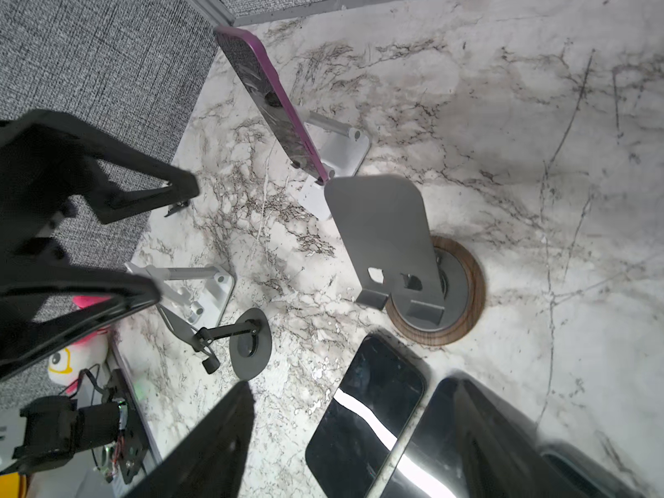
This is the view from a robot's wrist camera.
In the wrist camera view, aligning the jaws with the purple-cased phone at <266, 98> takes a move of 73mm to the left and 80mm up.
For the fingertips to be even with the purple-cased phone at <266, 98>, the arm must advance 215mm.
